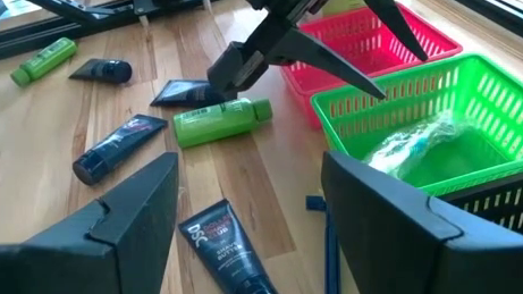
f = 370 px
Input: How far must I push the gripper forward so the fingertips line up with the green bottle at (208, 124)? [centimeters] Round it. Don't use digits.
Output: Twenty-three centimetres
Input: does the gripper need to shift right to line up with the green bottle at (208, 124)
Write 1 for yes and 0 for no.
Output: 0
